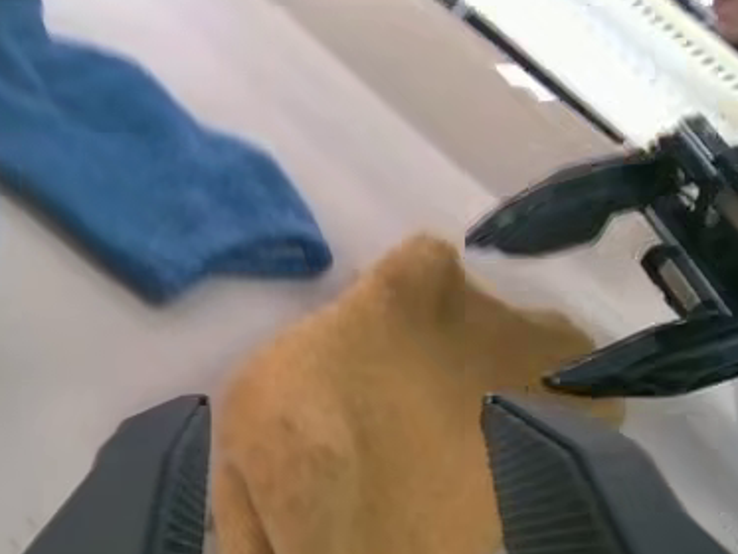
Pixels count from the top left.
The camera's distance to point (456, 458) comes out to 22 cm.
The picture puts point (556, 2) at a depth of 41 cm.
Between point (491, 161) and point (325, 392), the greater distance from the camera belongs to point (491, 161).
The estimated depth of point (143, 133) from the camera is 25 cm.
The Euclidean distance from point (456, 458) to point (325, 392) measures 5 cm.
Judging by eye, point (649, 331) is 25 cm from the camera.
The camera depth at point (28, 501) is 14 cm.
